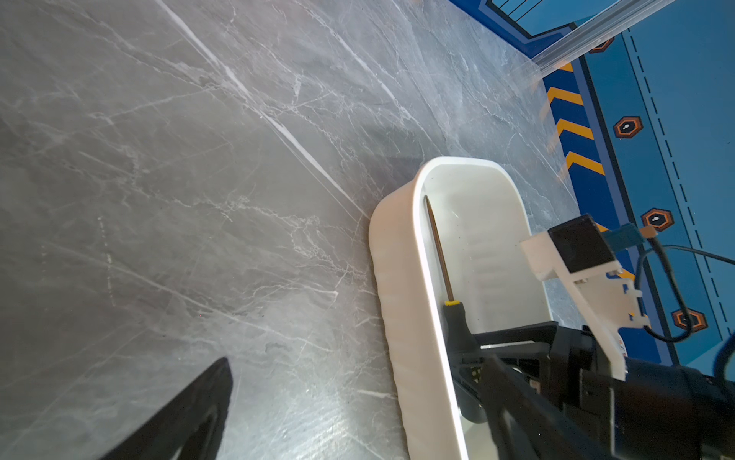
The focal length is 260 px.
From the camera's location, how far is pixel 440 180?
227mm

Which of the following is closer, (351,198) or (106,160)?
(106,160)

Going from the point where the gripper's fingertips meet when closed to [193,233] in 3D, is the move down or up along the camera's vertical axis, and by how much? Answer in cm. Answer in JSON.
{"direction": "up", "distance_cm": 4.7}

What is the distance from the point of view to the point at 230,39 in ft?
0.593

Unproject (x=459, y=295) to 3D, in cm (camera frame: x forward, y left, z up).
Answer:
(27.5, -10.6, -6.9)

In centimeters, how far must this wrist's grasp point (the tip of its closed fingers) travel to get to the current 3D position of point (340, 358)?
9.6

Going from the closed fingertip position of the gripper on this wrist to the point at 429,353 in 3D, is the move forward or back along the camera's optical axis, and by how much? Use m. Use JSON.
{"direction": "forward", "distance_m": 0.064}

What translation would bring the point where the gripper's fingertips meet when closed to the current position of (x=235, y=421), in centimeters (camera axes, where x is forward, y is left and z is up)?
(4.6, 6.7, -4.8)

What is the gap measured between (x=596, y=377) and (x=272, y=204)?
0.774 feet

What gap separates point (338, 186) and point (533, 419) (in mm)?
173

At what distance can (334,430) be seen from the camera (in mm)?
169

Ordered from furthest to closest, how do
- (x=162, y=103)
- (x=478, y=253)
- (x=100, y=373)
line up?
(x=478, y=253)
(x=162, y=103)
(x=100, y=373)

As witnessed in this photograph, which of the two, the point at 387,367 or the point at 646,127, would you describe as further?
the point at 646,127

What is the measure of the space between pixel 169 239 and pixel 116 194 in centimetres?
3.1

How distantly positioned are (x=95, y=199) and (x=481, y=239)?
0.308m

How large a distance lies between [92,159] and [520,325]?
34.9 cm

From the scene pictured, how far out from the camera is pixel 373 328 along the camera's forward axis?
0.664ft

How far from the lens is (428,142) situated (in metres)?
0.297

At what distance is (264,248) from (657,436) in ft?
0.815

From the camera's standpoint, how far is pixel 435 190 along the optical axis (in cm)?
25.8

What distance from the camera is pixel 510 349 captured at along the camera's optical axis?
19.6 cm

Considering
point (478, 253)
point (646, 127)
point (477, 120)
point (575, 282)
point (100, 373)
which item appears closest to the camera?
point (100, 373)

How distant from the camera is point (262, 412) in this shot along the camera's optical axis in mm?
148

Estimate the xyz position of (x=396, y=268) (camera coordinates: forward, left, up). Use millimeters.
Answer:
(180, -25, -28)

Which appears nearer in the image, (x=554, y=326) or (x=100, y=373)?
(x=100, y=373)

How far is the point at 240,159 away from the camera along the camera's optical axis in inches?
6.66

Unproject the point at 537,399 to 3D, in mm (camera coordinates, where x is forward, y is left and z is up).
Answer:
(73, -50, -46)
